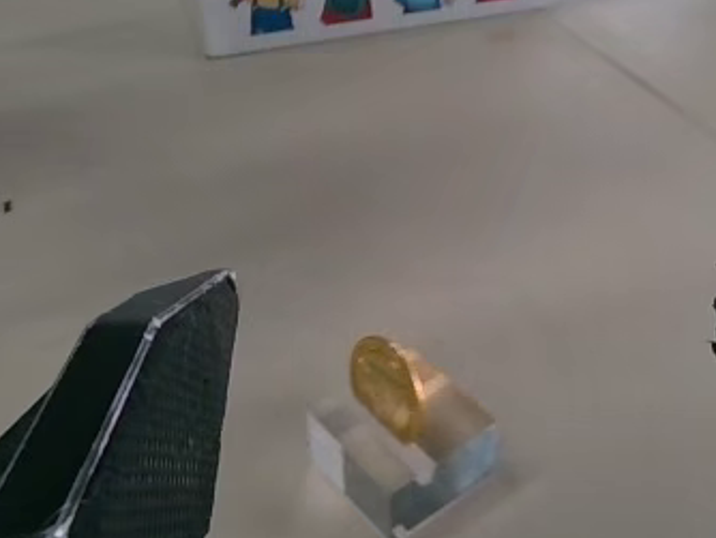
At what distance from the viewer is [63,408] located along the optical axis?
7.0cm

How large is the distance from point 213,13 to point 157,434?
0.28 metres

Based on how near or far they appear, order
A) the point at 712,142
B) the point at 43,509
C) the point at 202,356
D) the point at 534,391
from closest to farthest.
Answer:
the point at 43,509
the point at 202,356
the point at 534,391
the point at 712,142

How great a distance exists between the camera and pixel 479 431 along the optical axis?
0.17 m

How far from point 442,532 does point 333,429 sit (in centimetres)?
3.0

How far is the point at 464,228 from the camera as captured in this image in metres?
0.25

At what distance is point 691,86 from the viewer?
1.032 ft

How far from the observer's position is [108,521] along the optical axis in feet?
0.21

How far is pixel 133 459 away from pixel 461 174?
0.710 ft

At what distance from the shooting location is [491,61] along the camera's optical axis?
1.102 feet

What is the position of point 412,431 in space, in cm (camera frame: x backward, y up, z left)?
(-16.9, -3.2, -1.0)

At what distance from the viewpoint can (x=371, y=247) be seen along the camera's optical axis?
0.812ft

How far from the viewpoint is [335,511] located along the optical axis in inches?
7.14

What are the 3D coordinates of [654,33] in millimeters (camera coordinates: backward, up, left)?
(-353, 101, -126)

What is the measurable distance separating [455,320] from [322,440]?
0.06m

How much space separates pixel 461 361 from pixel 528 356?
0.02 metres

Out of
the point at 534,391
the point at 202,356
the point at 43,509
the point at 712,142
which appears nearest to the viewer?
the point at 43,509

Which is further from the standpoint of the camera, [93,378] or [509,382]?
[509,382]

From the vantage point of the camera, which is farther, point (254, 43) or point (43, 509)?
point (254, 43)

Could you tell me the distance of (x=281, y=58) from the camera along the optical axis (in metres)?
0.35

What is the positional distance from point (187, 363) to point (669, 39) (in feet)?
1.04

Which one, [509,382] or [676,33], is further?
[676,33]

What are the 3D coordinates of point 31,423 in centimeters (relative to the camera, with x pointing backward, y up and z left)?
(-7.1, -1.3, 2.7)
